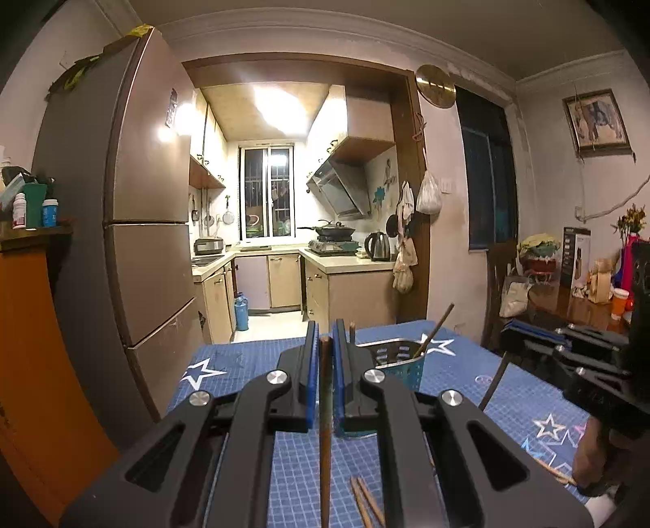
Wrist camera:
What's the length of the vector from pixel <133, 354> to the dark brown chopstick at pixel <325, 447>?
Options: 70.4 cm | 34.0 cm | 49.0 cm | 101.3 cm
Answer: 70.4 cm
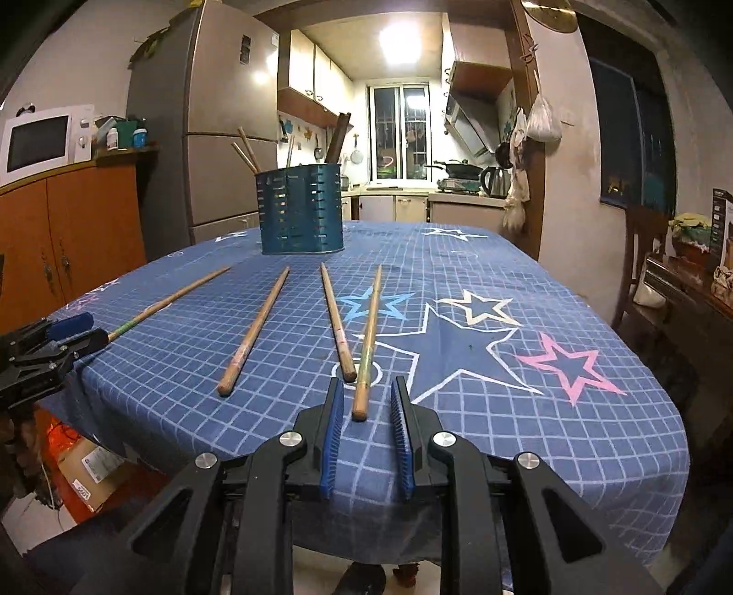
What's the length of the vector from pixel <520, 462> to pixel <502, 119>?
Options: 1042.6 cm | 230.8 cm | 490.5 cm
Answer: 230.8 cm
